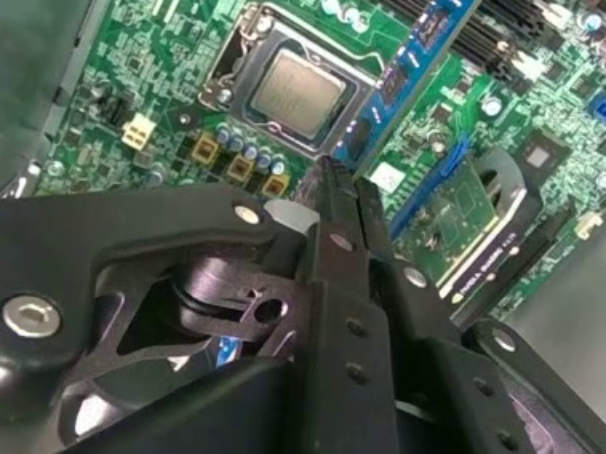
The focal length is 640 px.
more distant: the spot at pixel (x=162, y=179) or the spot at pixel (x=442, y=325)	spot at pixel (x=162, y=179)
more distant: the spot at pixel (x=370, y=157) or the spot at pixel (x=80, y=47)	spot at pixel (x=80, y=47)
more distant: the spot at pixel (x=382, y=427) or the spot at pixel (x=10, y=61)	spot at pixel (x=10, y=61)
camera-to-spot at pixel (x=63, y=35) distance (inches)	10.2
